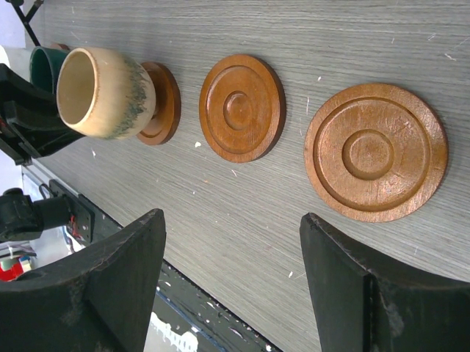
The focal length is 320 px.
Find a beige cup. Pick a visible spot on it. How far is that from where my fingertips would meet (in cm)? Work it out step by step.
Where the fingertips would meet: pixel (232, 218), depth ≈ 14.9 cm
Beige cup: pixel (107, 92), depth ≈ 33.2 cm
Ahead = object depth - fingertip depth = 33.2 - 14.9 = 18.3 cm
Right of the fingertips ≈ -13.4 cm
Down from the fingertips ≈ -11.0 cm
Straight-line distance = √(ahead² + right² + down²) = √(18.3² + (-13.4)² + (-11.0)²) = 25.2 cm
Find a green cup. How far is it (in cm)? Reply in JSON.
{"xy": [47, 67], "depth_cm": 47.5}
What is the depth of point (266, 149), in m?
0.312
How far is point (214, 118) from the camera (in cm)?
35.1
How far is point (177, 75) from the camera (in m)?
0.393
